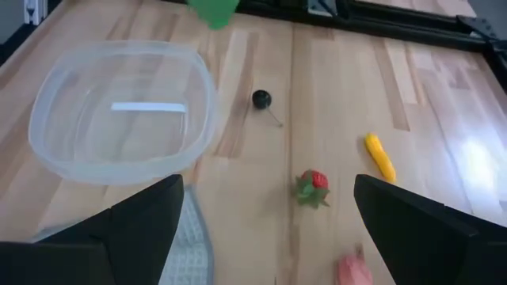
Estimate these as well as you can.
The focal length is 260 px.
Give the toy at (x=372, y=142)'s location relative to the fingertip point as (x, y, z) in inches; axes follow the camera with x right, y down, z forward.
(5.3, -0.7, 8.1)
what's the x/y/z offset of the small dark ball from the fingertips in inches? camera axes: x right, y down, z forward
(0.0, -2.9, 8.4)
